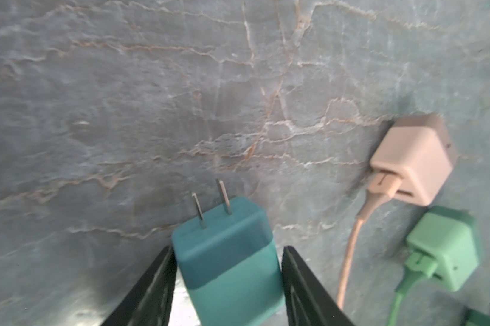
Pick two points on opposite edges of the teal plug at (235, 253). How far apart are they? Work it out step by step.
Physical size ≈ 3.9 cm
Edges: (181, 273), (273, 241)
Size in the image = √((273 − 181)² + (273 − 241)²) = 97 px
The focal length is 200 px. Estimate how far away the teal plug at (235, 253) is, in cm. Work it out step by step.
Depth = focal length × physical size / size in the image = 200 × 3.9 / 97 = 8.0 cm
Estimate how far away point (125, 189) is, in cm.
9.0
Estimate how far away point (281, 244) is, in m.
0.121
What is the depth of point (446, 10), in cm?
17.9
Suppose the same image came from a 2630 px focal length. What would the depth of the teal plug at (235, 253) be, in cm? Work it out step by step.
Depth = focal length × physical size / size in the image = 2630 × 3.9 / 97 = 105.7 cm
